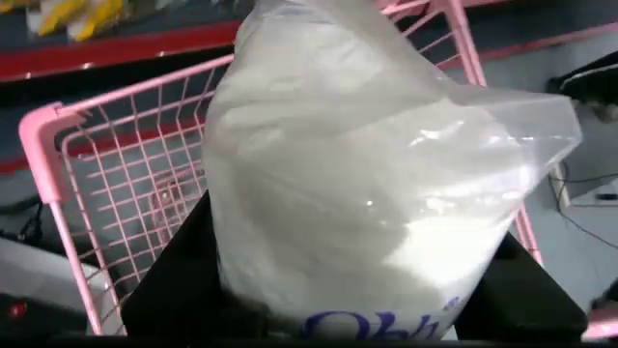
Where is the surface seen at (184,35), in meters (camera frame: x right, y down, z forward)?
(-0.209, -0.234, 0.534)

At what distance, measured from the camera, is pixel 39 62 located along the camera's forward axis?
1.597 feet

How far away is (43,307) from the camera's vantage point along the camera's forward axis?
65.7 cm

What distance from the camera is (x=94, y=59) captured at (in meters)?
0.513

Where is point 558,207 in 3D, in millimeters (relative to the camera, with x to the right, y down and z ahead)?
(1067, 145, 1343)

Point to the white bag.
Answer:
(367, 174)

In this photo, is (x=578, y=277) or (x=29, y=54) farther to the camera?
(x=578, y=277)

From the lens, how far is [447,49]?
101.4 centimetres

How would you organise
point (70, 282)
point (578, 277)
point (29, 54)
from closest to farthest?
1. point (29, 54)
2. point (70, 282)
3. point (578, 277)

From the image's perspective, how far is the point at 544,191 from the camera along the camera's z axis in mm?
1340

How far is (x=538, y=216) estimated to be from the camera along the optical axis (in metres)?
1.325

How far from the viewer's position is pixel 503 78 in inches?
53.44

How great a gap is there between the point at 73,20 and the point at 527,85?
1613 millimetres

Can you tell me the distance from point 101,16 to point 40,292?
1.886 ft

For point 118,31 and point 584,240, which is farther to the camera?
point 584,240

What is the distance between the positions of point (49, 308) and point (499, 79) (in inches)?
65.97

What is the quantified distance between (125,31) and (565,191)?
5.409 feet

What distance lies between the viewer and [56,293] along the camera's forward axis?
662 millimetres
